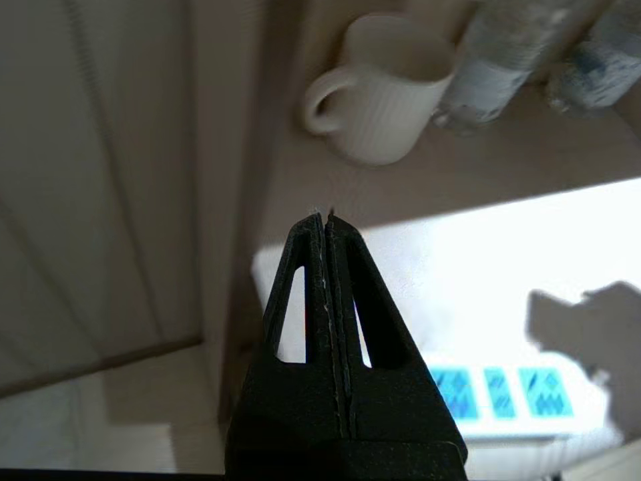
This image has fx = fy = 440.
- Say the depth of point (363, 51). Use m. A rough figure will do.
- about 0.37 metres
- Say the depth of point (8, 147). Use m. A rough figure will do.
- about 0.30 metres
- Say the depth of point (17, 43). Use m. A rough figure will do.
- about 0.24 metres
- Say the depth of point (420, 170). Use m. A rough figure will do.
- about 0.43 metres
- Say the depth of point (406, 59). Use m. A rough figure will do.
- about 0.39 metres
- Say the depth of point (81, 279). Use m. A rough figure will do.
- about 0.51 metres
